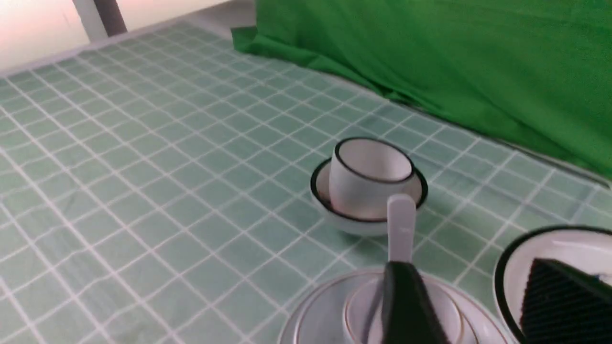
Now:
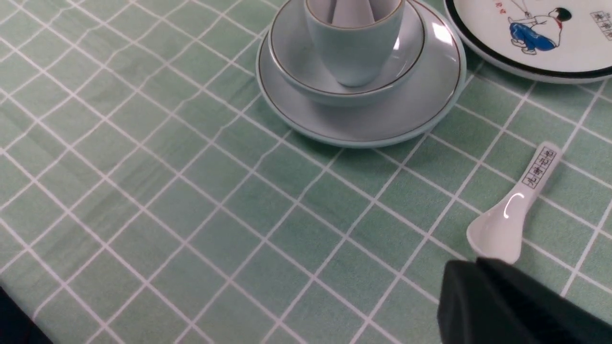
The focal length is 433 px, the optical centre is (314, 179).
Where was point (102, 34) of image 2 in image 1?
[108, 287]
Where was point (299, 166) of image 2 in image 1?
out of view
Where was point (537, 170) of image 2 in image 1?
out of view
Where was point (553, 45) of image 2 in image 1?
out of view
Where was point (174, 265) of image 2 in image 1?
out of view
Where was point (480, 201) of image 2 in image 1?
out of view
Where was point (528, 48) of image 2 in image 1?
out of view
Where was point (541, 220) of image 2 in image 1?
out of view
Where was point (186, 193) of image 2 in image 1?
out of view
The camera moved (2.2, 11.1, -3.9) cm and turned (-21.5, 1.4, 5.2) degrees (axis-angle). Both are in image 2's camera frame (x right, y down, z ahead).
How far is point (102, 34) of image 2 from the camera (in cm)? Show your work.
In image 1: (108, 287)
Lens distortion: small
With the camera's turn undone = (108, 287) rotated by (21.5, -1.4, -5.2) degrees = (104, 141)
Disparity in y = 141 - 34 = 107 px
Pixels from centre = 141 - 179 = -38 px
Depth = (focal length * move down - pixels from centre * move ahead) / disparity = (433 * 11.1 - (-38) * (-3.9)) / 107 = (4806.3 - 148.2) / 107 = 4658.1 / 107 = 43.5 cm
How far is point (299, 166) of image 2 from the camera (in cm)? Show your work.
In image 1: out of view, so can't triangulate
Depth by eye ~ 36.1 cm
